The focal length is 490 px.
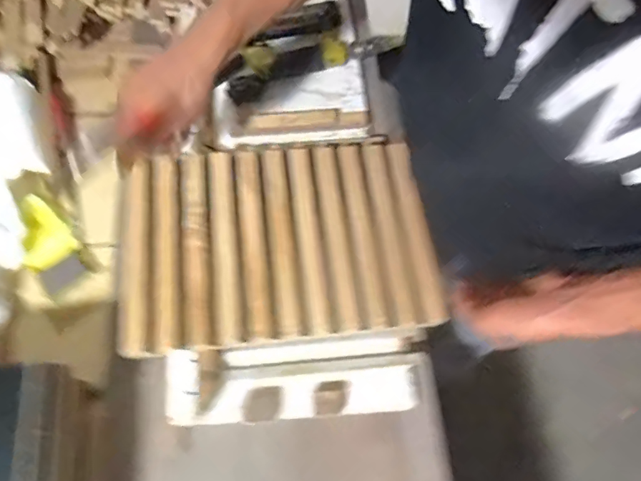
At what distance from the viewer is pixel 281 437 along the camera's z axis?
544mm

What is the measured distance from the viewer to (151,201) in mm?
552

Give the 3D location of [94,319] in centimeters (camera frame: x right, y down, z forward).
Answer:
(-26.8, 9.4, 57.6)

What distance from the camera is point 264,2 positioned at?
1.396ft

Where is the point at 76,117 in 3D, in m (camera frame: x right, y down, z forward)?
(-0.341, -0.172, 0.681)

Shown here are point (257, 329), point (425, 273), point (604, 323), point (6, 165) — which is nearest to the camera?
point (604, 323)

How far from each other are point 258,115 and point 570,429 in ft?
3.983

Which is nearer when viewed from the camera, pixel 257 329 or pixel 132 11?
pixel 257 329

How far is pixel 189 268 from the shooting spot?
0.532 meters

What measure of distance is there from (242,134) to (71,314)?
0.309 m

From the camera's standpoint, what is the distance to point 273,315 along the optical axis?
525mm

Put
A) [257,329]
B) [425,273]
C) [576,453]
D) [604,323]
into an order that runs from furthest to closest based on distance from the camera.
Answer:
[576,453]
[425,273]
[257,329]
[604,323]

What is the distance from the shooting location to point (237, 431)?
544 mm

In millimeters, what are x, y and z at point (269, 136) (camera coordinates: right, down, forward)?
(-68, -139, 649)

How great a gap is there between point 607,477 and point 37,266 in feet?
4.468

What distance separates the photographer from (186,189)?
0.564m

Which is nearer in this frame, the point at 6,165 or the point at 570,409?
the point at 6,165

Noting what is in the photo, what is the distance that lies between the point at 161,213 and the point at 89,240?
0.128m

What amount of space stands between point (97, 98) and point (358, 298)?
1.562 ft

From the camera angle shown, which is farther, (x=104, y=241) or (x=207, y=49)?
(x=104, y=241)

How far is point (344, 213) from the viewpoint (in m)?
0.587

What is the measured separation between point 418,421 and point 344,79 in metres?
0.458

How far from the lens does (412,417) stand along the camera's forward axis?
1.754ft
